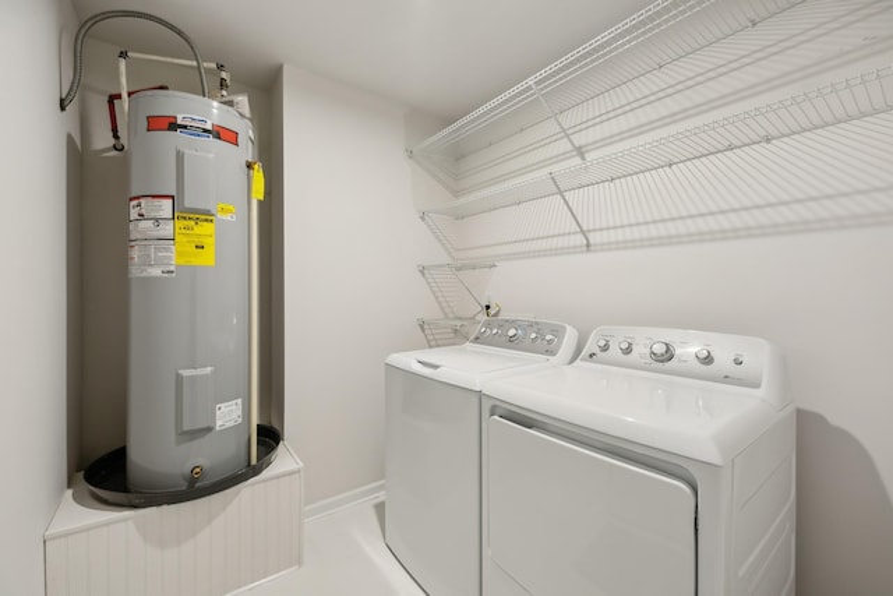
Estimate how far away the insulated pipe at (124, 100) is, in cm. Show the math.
Endpoints: (123, 51), (124, 138)
True size ≈ 33.7 cm
Size in pixels = √((124 - 123)² + (138 - 51)²) = 87 px
Focal length ≈ 360 px
Distance = focal length × true size / size in pixels = 360 × 33.7 / 87 = 139.4 cm
